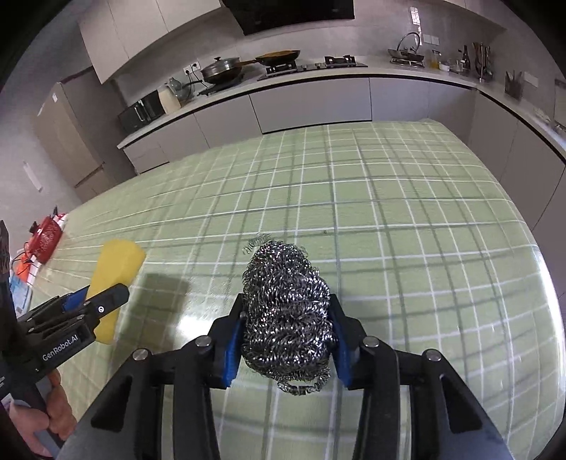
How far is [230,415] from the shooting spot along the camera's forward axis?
0.109 meters

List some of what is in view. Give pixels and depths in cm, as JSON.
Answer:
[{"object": "steel wool scourer", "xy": [286, 308], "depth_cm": 8.4}]

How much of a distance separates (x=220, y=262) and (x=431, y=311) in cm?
17.9

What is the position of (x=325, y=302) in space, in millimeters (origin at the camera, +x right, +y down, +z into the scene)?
(17, 25, 89)

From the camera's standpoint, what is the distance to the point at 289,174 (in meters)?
0.250

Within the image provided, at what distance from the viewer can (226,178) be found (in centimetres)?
27.8

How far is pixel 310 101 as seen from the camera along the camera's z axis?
1139 millimetres

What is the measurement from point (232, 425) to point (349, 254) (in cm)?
15.6

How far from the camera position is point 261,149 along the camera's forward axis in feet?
1.010

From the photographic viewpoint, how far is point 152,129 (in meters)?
1.304

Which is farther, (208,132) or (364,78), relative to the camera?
(208,132)

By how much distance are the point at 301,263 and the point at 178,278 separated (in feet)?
0.480

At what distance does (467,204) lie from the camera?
0.539ft

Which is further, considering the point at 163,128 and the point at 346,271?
the point at 163,128

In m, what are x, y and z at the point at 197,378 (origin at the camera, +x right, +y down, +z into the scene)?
(-0.028, 0.043, 0.055)

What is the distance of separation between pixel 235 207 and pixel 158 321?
0.479 ft

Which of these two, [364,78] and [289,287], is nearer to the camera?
[289,287]

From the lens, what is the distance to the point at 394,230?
0.170 m
